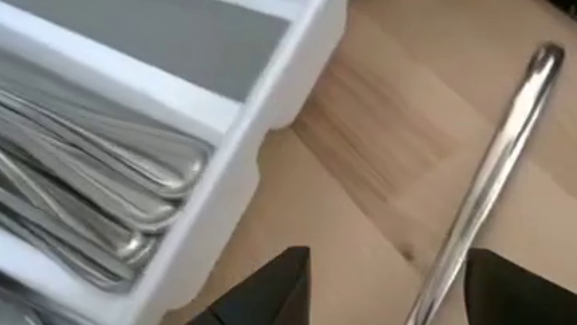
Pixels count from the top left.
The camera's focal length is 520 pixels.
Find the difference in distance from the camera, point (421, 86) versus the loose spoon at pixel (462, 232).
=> 2.3 cm
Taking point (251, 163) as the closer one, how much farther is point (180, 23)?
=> 6.0 cm
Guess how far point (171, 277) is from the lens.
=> 12.4 cm
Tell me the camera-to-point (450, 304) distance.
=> 13.6 cm
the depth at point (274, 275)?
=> 8.9 cm
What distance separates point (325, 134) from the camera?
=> 16.5 cm
